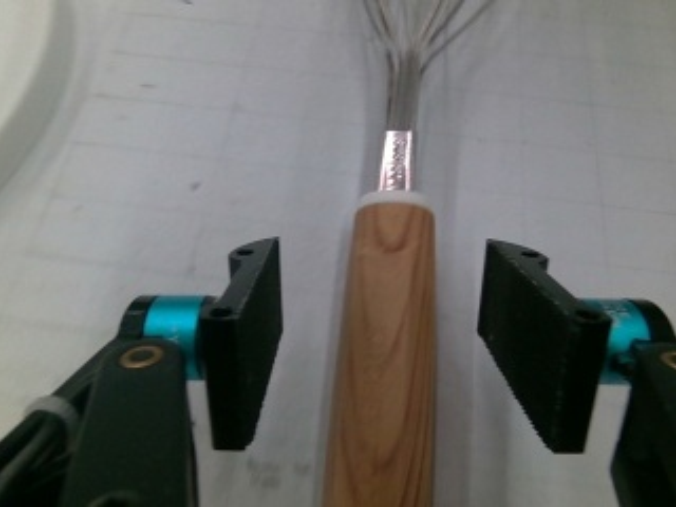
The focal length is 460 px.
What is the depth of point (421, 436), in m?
0.097
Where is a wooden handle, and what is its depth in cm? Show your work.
Pixel: (379, 465)
Opposite edges: (338, 354), (433, 356)
Span in the image = √((433 - 338)² + (356 - 354)²) = 95 px
Physical span ≈ 2.1 cm
Depth = focal length · physical span / span in the image = 460 · 2.1 / 95 = 10.2 cm
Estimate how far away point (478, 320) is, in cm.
12.0
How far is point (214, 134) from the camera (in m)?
0.148
